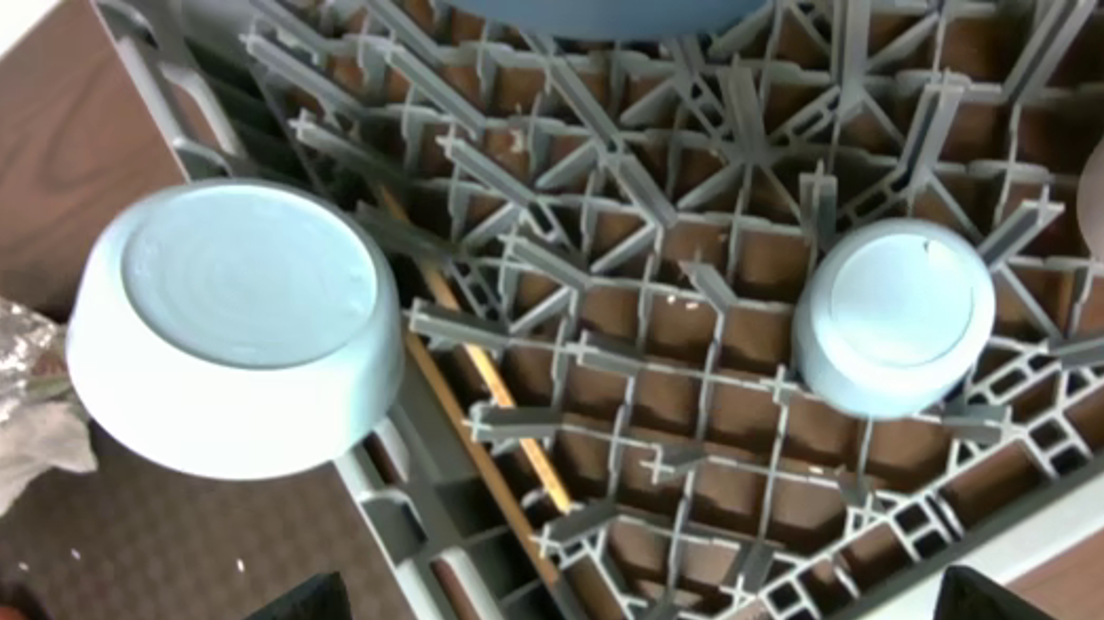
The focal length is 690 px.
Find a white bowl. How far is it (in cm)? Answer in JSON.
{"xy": [235, 327], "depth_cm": 23.2}
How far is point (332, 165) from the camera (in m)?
0.389
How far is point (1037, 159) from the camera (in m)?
0.296
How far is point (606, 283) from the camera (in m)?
0.339
